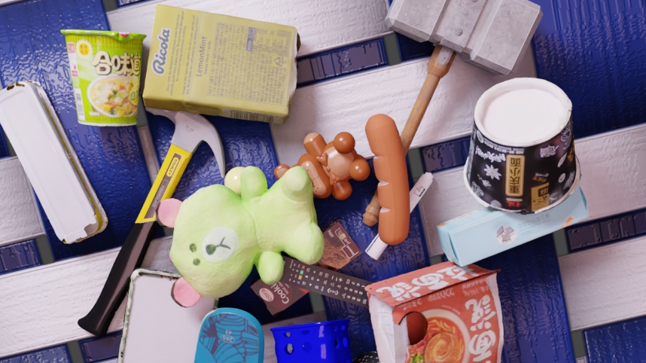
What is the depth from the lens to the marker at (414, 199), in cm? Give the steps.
Opposite edges: (431, 173), (370, 256)
Real size parallel to the image plane ~ 13.5 cm
Size in the image = sqrt((431 - 370)**2 + (256 - 173)**2) = 103 px
Focal length ~ 690 px
Distance = focal length * real size / size in the image = 690 * 13.5 / 103 = 90.4 cm
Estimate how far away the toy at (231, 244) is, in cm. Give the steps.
Opposite edges: (169, 250), (316, 216)
Real size parallel to the image plane ~ 18.4 cm
Size in the image = sqrt((316 - 169)**2 + (250 - 216)**2) = 151 px
Distance = focal length * real size / size in the image = 690 * 18.4 / 151 = 84.1 cm
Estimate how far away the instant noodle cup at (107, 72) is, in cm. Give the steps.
Opposite edges: (103, 31), (103, 126)
Real size parallel to the image plane ~ 11.6 cm
Size in the image = 126 - 31 = 95 px
Distance = focal length * real size / size in the image = 690 * 11.6 / 95 = 84.3 cm
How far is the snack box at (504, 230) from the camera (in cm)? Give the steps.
Opposite edges: (442, 250), (585, 197)
Real size parallel to the image plane ~ 19.4 cm
Size in the image = sqrt((585 - 442)**2 + (250 - 197)**2) = 153 px
Distance = focal length * real size / size in the image = 690 * 19.4 / 153 = 87.5 cm
